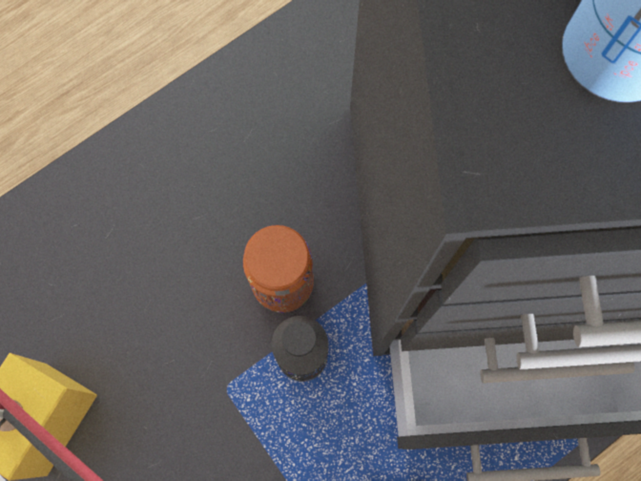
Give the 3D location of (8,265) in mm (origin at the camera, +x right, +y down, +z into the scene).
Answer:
(-348, 28, 816)

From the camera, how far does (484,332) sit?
57.6cm

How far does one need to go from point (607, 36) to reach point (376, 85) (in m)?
0.27

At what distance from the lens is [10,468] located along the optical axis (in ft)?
2.17

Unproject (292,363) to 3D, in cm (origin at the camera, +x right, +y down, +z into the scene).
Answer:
(-2.6, 11.2, 67.7)

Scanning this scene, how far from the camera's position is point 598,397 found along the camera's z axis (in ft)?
2.51

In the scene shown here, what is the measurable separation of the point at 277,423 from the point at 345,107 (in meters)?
0.37

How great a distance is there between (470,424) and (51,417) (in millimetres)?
386

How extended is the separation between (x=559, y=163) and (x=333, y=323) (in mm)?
483

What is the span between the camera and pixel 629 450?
1.45 meters

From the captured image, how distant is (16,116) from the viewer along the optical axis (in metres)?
1.64

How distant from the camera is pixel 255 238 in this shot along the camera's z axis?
0.70 m

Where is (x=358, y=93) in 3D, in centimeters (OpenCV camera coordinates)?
(3.7, -14.7, 74.0)

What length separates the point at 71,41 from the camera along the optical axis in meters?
1.69

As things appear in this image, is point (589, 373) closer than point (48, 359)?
Yes

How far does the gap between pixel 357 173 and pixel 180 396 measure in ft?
1.01

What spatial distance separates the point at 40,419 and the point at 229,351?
20.4 cm

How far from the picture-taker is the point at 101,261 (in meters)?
0.82

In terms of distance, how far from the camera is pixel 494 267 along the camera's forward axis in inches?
13.86
